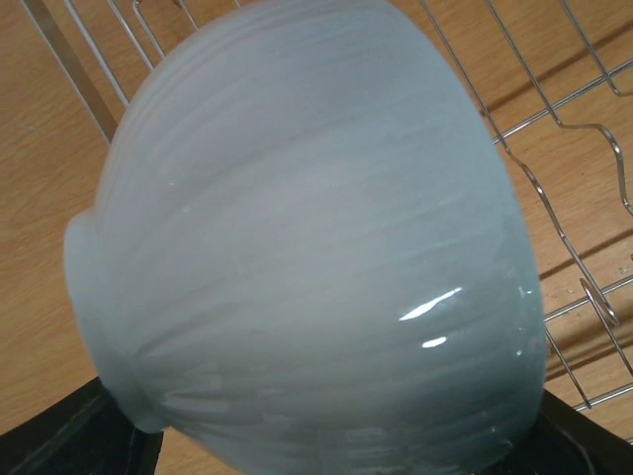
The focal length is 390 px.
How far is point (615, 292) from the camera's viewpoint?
245 mm

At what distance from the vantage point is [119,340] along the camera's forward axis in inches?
2.43

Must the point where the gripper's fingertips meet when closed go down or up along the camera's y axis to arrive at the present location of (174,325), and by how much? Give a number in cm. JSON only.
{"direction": "up", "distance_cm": 2.0}

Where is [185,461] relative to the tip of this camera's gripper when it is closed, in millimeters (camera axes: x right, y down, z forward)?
(-107, 154, 222)

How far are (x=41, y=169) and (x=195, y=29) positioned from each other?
16.6 cm

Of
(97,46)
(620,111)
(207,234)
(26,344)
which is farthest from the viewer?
(26,344)

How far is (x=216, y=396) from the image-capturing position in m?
0.06

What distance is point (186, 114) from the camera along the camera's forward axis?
0.06 m

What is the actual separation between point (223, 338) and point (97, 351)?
2.5 centimetres

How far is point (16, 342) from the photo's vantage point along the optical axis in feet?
1.09

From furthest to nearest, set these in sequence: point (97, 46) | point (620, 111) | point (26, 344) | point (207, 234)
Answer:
point (26, 344)
point (97, 46)
point (620, 111)
point (207, 234)

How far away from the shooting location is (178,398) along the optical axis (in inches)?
2.41

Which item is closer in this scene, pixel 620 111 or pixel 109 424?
pixel 109 424

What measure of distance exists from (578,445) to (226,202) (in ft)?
0.20

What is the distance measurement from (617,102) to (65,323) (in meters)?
0.43

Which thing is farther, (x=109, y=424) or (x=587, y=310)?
(x=587, y=310)

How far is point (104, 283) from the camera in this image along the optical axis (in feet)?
0.21

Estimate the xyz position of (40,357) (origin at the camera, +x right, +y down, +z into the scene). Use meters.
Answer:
(-0.235, 0.106, 0.329)

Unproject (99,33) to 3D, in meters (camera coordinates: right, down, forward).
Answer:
(-0.155, -0.146, 0.279)

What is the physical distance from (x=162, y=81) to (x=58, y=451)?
0.195 ft

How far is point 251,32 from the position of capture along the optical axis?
0.06m

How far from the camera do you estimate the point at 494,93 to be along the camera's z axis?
0.24 metres

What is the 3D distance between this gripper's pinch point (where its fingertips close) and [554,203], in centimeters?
22.0

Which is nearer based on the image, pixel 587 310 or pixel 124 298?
pixel 124 298

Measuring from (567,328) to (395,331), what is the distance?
0.853 feet

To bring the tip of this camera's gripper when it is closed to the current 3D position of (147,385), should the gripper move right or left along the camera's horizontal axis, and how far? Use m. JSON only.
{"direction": "left", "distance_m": 0.028}

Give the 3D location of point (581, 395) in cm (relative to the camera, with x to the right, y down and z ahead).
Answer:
(18.0, 10.8, 25.8)
